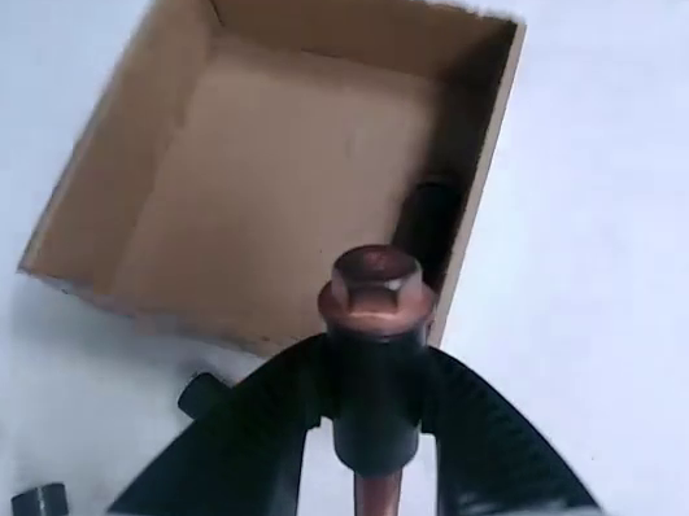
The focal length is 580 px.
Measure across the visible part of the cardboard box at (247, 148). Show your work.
True size: about 15.3 cm
Edges: (97, 106), (475, 212)
Apparent size = sqrt((475 - 97)^2 + (212 - 106)^2) = 393 px
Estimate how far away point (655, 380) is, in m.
0.238
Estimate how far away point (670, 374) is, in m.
0.239
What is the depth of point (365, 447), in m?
0.131
